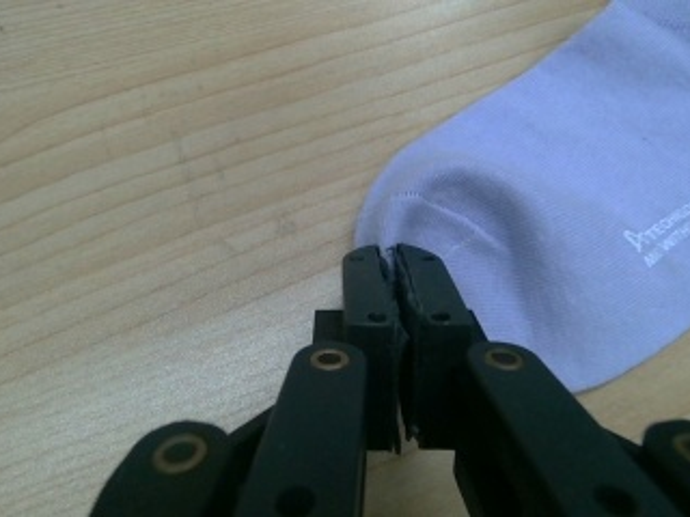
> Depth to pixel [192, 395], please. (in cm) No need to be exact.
11 cm
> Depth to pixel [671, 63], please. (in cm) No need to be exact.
14 cm
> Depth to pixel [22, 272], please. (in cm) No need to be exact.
11 cm
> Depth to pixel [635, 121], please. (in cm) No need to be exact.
13 cm
